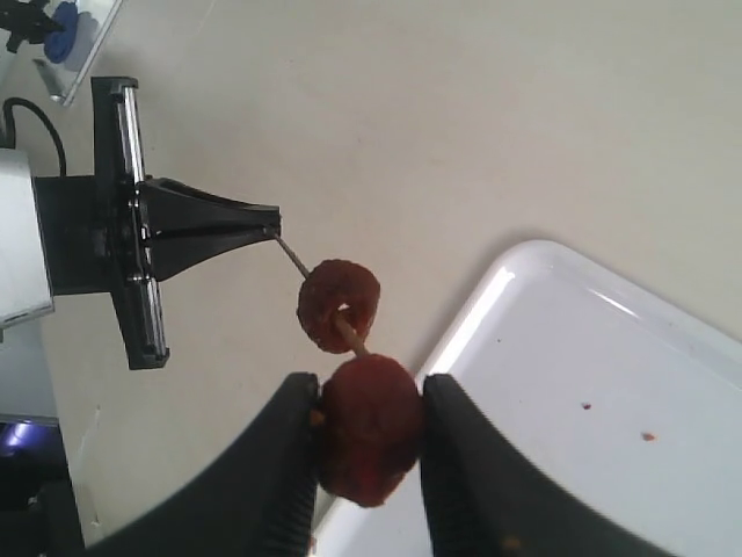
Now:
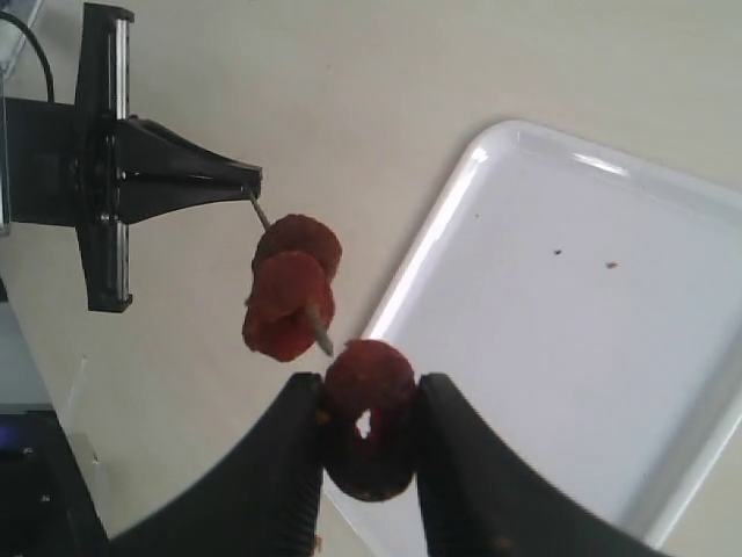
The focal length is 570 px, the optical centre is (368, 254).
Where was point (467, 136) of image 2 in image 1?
[496, 247]
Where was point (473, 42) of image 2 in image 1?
[512, 143]
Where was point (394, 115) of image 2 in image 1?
[423, 209]
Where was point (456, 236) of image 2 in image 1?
[475, 359]
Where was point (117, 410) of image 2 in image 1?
[121, 471]
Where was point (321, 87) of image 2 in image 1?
[352, 165]
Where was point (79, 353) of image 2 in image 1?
[95, 401]
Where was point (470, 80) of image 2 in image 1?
[504, 185]
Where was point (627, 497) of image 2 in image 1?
out of view
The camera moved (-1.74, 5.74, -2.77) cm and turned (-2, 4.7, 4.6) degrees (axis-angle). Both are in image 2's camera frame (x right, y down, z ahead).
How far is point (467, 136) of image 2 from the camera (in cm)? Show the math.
Same point in image 1: (496, 247)
Lens distortion: small
Without the rotation = (496, 247) rotated by (2, -4.7, -4.6) degrees = (446, 219)
Shift in y = 219 - 136 = 83 px
Pixels from centre = 219 - 254 = -35 px
Depth = (focal length * move down - pixels from centre * move ahead) / shift = (570 * 5.74 - (-35) * (-2.77)) / 83 = (3271.8 - 96.95) / 83 = 3174.85 / 83 = 38.3 cm
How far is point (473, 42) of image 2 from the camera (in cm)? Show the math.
Same point in image 1: (512, 143)
Lens distortion: small
Without the rotation = (512, 143) rotated by (2, -4.7, -4.6) degrees = (454, 115)
Shift in y = 115 - 42 = 73 px
Pixels from centre = 115 - 254 = -139 px
Depth = (focal length * move down - pixels from centre * move ahead) / shift = (570 * 5.74 - (-139) * (-2.77)) / 73 = (3271.8 - 385.03) / 73 = 2886.77 / 73 = 39.5 cm
